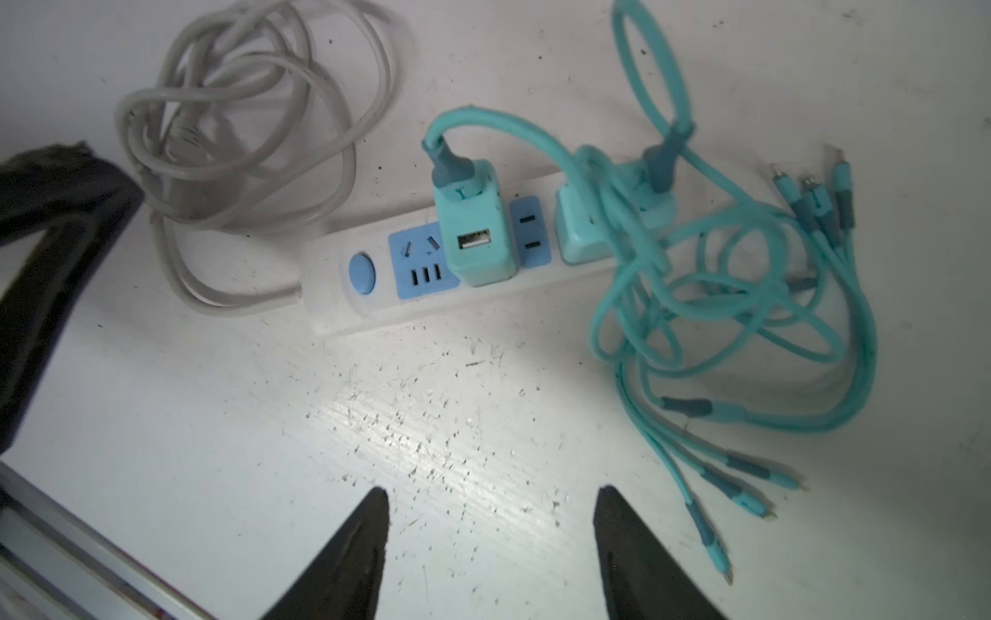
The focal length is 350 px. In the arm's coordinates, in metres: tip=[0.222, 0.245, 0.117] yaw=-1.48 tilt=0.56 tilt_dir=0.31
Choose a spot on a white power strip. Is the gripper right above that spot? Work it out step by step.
White power strip: pixel (342, 311)
Going straight down, the gripper lands at: (515, 413)
Offset right in the picture ≈ -0.089 m
Offset up in the picture ≈ 0.054 m
Picture right, in the arm's axes = (cos(yaw), sin(yaw)) = (cos(-1.48), sin(-1.48)) = (0.091, -0.996)
Picture up, in the arm's axes = (-sin(yaw), cos(yaw)) = (0.996, 0.091)
Move = offset right × picture right + offset up × picture up = -0.089 × (0.091, -0.996) + 0.054 × (0.996, 0.091) = (0.046, 0.094) m
New position = tip + move = (0.222, 0.245) + (0.046, 0.094) = (0.268, 0.339) m
Distance to move = √(0.046² + 0.094²) = 0.105 m
Lined up (within 0.02 m)? 0.105 ≥ 0.02, so no
